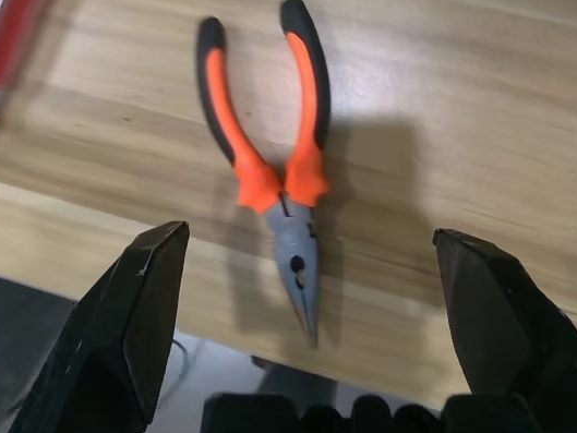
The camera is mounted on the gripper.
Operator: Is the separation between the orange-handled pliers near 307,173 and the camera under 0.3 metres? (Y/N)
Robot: Y.
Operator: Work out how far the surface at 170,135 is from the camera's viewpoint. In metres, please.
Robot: 0.220 metres.
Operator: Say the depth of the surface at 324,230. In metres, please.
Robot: 0.220 metres.
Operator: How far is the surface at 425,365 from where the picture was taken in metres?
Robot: 0.226 metres.
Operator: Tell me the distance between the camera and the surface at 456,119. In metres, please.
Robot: 0.205 metres.
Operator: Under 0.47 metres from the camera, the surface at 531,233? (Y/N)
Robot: Y.
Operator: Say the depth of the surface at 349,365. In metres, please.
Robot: 0.231 metres.
